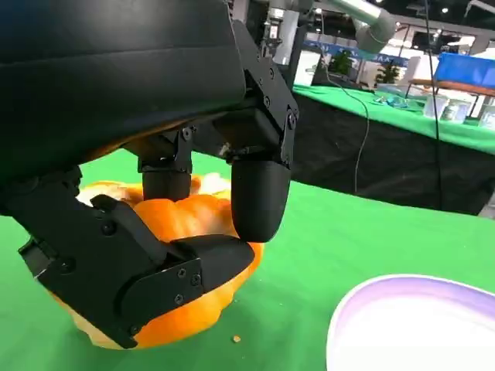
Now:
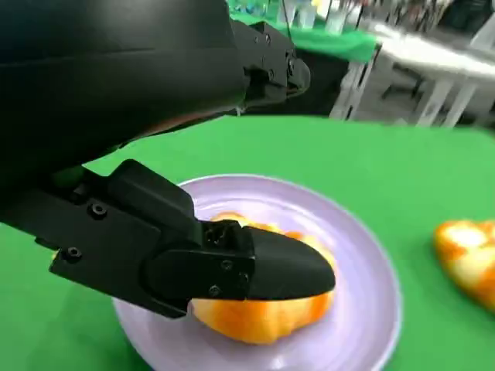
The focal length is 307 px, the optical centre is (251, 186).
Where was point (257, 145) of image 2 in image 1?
[432, 242]
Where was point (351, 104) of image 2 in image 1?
out of view
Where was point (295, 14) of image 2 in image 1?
[444, 109]
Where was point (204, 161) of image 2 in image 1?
[375, 251]
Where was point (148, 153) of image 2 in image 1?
[312, 230]
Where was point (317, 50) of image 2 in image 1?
[468, 146]
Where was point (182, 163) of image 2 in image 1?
[351, 248]
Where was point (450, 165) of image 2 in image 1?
out of view
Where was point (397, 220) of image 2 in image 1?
out of view
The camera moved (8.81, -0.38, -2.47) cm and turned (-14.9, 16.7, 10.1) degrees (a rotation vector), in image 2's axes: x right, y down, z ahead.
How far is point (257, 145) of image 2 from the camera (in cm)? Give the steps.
In image 1: (432, 242)
Lens distortion: small
Corrected for the turn = (432, 242) rotated by (14.9, -16.7, -10.1) degrees = (326, 138)
Parallax in x = 326 − 257 = 69 px
Pixels from centre = 326 − 251 = 75 px
Depth = (focal length × move right − pixels from centre × move ahead) / parallax = (307 × 8.81 − 75 × (-2.47)) / 69 = (2704.67 − (-185.25)) / 69 = 2889.92 / 69 = 41.9 cm
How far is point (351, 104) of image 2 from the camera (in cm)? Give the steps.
In image 1: out of view, so can't triangulate
Estimated depth ≈ 98.9 cm
